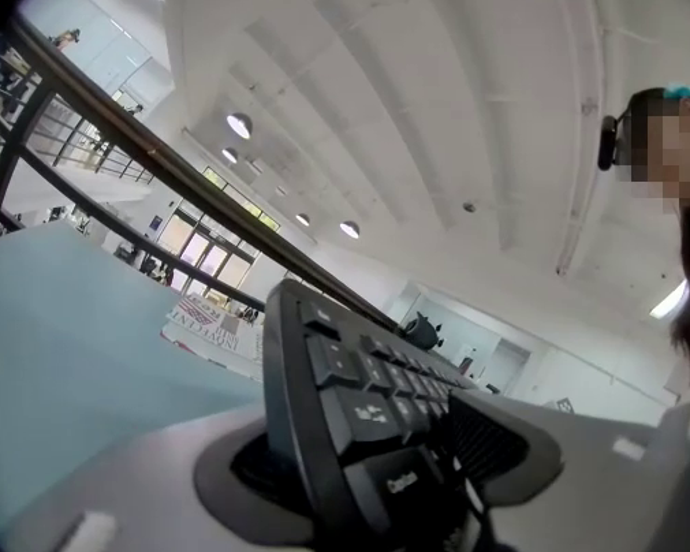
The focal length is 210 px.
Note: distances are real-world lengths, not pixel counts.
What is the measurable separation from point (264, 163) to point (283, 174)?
59.6 cm

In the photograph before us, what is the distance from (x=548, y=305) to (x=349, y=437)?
4232mm

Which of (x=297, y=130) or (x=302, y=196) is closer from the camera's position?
(x=297, y=130)

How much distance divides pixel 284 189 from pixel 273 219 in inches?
43.25

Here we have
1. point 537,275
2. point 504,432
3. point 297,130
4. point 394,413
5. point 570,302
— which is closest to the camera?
point 504,432

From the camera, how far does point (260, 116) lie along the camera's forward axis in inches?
153.18

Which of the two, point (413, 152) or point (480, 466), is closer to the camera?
point (480, 466)

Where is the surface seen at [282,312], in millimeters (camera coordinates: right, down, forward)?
(-32, 18, 104)

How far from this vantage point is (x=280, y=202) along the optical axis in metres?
6.386

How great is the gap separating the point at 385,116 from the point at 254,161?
3925 mm

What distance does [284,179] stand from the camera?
5648mm

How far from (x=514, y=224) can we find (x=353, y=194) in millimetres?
3702

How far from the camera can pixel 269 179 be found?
565.4 cm

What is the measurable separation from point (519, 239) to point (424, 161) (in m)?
2.157

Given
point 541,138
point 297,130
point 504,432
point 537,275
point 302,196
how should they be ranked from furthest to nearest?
point 302,196
point 297,130
point 537,275
point 541,138
point 504,432

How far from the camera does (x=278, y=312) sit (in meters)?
0.104

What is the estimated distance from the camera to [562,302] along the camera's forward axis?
2.314 metres

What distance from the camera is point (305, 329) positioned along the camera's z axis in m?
0.103

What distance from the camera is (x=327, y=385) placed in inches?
3.17

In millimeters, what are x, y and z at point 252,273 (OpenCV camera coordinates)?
(-2920, -91, 6369)

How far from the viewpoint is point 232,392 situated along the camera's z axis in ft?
0.928

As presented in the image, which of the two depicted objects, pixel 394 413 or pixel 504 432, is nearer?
pixel 504 432

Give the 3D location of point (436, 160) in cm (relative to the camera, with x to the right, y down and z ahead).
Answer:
(141.7, -192.3, 292.7)
